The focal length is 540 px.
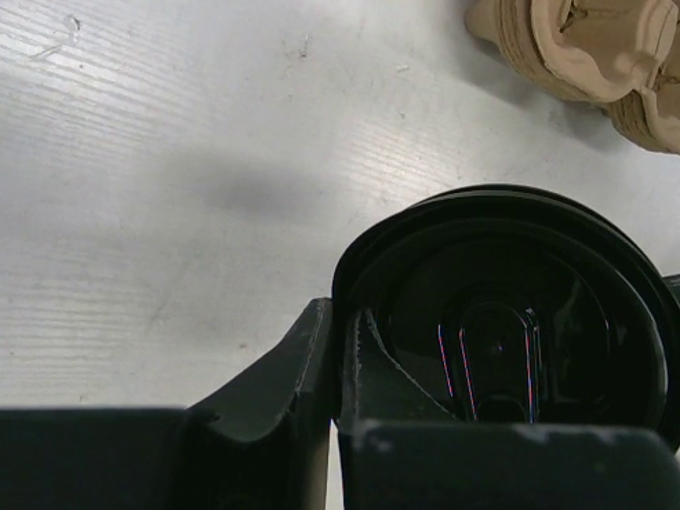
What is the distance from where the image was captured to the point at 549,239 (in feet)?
0.424

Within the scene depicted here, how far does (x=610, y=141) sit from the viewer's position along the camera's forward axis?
1.315 ft

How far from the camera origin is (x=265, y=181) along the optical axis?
0.261 m

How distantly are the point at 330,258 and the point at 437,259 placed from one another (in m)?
0.149

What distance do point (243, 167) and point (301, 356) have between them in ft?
0.544

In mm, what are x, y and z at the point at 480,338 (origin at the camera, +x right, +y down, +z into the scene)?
(40, 23, 151)

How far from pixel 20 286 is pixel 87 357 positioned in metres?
0.042

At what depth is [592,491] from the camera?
30 millimetres

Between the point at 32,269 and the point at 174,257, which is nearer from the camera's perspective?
the point at 32,269

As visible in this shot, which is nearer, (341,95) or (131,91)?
(131,91)

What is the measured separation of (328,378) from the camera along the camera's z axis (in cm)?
9.3

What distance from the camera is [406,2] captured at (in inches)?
10.94

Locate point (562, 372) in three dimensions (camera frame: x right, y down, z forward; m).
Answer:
(0.060, 0.032, 0.145)

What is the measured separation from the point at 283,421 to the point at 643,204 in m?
0.461

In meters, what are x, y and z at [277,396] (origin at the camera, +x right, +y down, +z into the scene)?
(-0.010, 0.022, 0.084)

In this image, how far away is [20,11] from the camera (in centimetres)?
19.5

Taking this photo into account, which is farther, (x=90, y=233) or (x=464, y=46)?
(x=464, y=46)

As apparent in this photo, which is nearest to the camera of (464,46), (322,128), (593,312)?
(593,312)

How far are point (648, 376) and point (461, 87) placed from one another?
22.3 cm

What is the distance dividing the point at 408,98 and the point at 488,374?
0.609 feet

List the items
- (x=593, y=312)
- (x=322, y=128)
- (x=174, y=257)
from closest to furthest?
(x=593, y=312)
(x=174, y=257)
(x=322, y=128)

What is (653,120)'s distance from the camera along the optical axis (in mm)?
307

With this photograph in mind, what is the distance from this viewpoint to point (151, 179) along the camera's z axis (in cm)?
23.3
